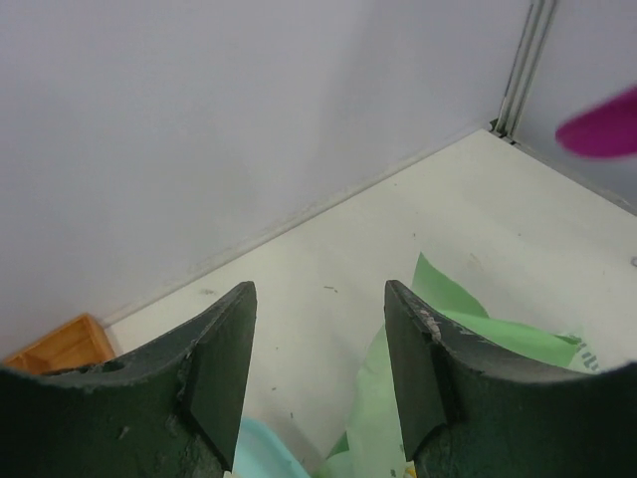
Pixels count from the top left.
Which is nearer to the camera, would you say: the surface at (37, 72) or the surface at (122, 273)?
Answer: The surface at (37, 72)
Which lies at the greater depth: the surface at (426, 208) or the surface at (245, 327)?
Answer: The surface at (426, 208)
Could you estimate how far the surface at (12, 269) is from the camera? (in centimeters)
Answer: 45.2 cm
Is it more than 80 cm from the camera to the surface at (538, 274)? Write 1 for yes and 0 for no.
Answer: 0
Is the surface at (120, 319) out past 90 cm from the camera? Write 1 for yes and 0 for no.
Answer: 0
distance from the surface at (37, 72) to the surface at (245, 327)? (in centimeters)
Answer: 37.5 cm
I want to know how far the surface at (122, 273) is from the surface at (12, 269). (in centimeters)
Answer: 12.6 cm
